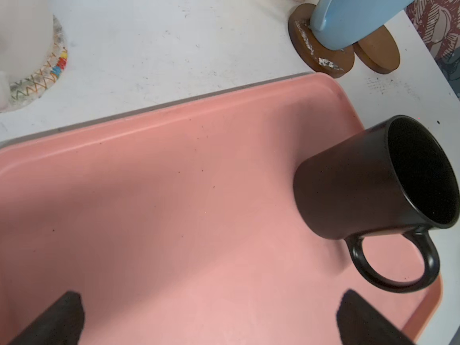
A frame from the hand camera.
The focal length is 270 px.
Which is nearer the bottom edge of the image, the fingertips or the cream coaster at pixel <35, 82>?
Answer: the fingertips
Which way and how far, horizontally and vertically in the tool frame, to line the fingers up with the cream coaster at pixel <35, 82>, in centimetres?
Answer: left: 12.7 cm, then up: 4.0 cm
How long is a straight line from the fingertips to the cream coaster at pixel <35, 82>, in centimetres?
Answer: 18.9 cm
